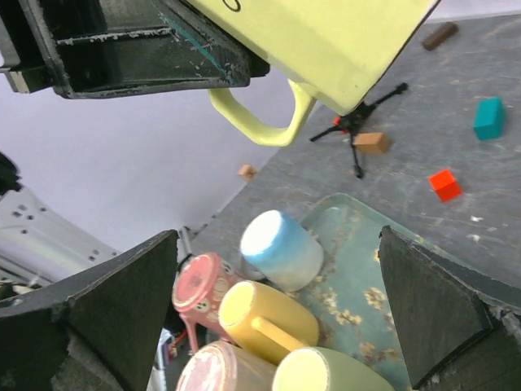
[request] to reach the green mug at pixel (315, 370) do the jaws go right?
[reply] Yes.
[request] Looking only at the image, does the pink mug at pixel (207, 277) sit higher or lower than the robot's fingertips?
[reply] Lower.
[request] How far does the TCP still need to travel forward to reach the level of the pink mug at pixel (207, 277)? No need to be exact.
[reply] About 5 in.
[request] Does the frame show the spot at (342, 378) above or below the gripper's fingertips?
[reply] Below.
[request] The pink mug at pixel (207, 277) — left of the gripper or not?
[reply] Yes.
